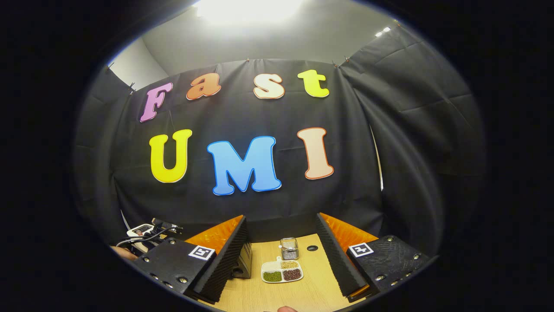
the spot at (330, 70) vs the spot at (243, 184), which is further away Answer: The spot at (330, 70)
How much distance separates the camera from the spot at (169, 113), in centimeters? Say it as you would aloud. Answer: Sixty-two centimetres
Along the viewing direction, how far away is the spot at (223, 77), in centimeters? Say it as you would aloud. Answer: Sixty-nine centimetres
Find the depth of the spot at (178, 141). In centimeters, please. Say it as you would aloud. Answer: Sixty-three centimetres
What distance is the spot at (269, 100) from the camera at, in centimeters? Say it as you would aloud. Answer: Seventy-two centimetres
